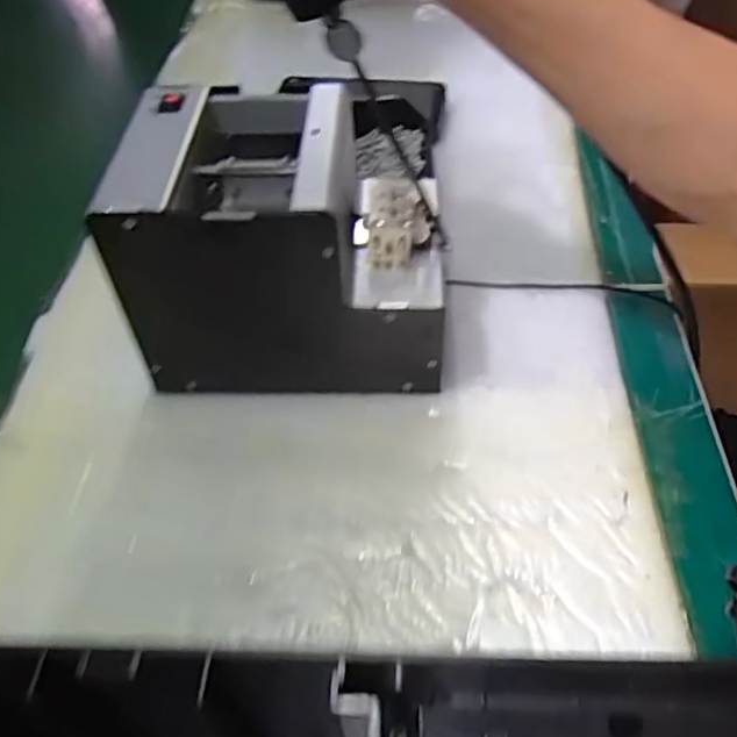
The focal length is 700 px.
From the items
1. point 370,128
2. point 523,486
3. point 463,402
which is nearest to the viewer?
point 523,486

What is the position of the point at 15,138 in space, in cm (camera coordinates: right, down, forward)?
(-99.5, -64.7, 200.7)

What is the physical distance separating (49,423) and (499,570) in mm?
285

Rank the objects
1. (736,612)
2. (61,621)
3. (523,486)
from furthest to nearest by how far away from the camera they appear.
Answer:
1. (523,486)
2. (61,621)
3. (736,612)

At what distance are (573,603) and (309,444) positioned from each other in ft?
0.567

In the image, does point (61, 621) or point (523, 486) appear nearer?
point (61, 621)

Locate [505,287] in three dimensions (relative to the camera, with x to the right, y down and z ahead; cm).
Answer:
(9.7, -5.7, 50.0)

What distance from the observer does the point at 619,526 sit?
371 mm

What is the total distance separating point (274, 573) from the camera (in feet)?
1.211

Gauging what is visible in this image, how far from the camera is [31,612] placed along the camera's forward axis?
35.0cm

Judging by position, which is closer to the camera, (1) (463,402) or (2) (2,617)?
(2) (2,617)

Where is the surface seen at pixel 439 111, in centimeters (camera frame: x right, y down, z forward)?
(6.5, -23.5, 64.1)

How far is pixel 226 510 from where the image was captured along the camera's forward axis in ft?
1.306

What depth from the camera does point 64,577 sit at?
1.198 ft

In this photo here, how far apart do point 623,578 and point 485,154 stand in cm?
39.8

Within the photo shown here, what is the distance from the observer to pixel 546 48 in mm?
302

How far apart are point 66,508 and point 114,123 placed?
1.939 meters

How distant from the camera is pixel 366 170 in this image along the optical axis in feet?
1.854

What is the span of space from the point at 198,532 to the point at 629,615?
0.227 m

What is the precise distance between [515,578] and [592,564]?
0.040 meters

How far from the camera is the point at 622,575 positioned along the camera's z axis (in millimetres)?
351

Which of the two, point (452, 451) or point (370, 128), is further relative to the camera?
point (370, 128)

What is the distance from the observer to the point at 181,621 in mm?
347
